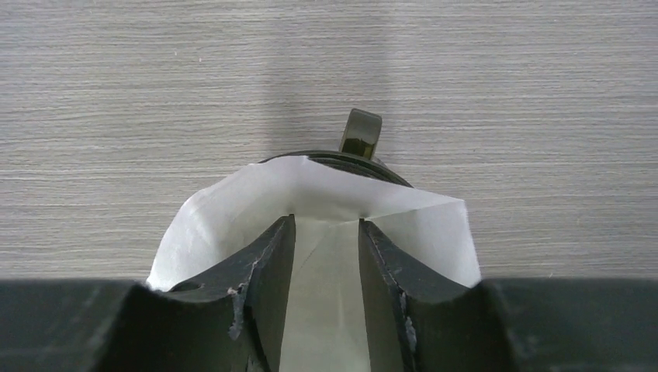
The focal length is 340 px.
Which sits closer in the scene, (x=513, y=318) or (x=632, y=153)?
(x=513, y=318)

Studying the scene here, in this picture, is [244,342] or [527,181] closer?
[244,342]

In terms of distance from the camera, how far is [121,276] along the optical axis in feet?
1.001

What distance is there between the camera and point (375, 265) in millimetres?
95

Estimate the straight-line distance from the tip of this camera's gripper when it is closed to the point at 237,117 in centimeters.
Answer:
17.7

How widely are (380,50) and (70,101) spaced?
0.878ft

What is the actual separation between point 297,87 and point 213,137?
84mm

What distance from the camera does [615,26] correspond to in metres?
0.288

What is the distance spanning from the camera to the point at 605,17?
28.6 cm

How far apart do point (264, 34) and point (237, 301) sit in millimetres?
267

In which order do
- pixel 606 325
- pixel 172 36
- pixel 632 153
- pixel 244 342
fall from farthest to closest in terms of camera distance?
pixel 632 153, pixel 172 36, pixel 244 342, pixel 606 325

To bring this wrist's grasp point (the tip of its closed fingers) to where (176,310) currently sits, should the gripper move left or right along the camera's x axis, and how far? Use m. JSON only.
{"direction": "left", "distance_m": 0.017}

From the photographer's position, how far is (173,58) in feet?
0.920

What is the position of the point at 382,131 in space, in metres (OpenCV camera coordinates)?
(0.045, -0.049, 0.294)

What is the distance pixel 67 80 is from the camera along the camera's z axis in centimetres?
28.0

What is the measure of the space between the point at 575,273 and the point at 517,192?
101 mm

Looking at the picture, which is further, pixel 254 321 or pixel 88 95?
pixel 88 95

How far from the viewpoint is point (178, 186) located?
0.969 feet

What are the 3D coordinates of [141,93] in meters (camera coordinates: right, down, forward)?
(-0.161, -0.080, 0.284)

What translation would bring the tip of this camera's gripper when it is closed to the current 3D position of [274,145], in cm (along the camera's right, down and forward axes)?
(-4.6, -5.3, 14.3)

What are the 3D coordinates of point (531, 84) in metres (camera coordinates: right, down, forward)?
(0.176, -0.090, 0.292)

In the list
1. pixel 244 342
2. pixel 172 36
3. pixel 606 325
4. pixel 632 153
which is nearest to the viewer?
pixel 606 325

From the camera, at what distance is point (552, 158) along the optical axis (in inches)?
11.88

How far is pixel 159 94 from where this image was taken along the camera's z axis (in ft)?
0.932

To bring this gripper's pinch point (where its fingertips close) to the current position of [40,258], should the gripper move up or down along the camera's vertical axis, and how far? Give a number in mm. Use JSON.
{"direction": "down", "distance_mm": 48}

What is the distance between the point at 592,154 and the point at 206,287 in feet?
1.163

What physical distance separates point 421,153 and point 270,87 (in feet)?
0.472
